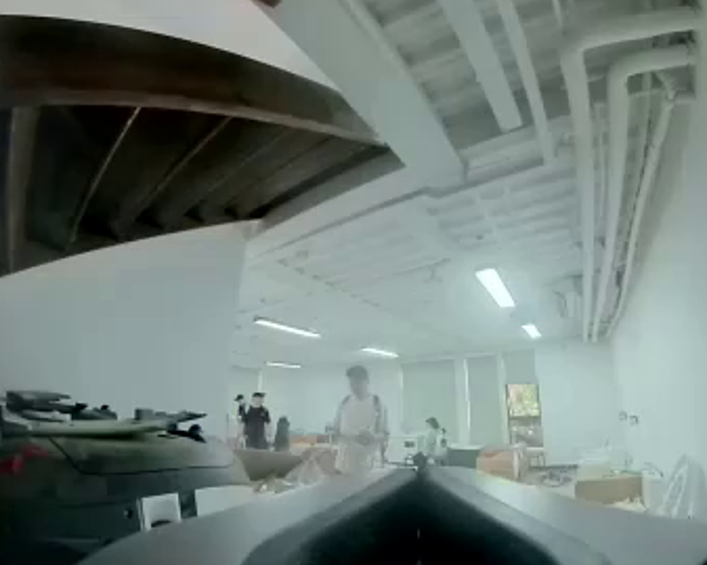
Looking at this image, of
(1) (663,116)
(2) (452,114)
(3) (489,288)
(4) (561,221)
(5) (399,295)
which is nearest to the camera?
(1) (663,116)

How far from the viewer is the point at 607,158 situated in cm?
131.0

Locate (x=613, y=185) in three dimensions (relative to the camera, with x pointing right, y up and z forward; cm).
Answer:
(146.7, 60.3, 142.9)

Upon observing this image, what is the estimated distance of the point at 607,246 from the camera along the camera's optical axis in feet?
6.819

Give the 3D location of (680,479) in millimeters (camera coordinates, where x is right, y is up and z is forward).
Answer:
(2016, -1238, 1112)

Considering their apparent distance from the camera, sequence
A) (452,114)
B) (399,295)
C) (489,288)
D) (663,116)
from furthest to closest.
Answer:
(399,295) → (489,288) → (452,114) → (663,116)

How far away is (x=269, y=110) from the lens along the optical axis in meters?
0.962

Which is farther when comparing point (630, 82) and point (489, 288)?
point (489, 288)

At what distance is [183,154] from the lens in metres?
1.091

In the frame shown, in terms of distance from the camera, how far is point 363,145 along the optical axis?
64.63 inches

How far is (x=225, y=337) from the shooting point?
89.46 inches

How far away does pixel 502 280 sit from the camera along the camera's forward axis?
9.177 ft

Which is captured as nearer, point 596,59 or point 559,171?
point 596,59

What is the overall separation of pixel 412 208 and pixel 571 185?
1.242 metres

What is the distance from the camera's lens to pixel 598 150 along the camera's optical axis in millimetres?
1295

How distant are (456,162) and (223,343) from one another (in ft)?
6.404

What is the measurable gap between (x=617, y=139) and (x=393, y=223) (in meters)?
1.814

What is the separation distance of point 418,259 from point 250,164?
2107 mm

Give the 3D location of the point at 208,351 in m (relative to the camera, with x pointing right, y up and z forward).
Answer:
(-1.012, -0.461, 2.136)

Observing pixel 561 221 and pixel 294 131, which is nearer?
pixel 294 131

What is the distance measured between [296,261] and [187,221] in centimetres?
150.2

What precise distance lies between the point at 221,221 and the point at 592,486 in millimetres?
4130

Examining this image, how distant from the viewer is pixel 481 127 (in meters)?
1.564
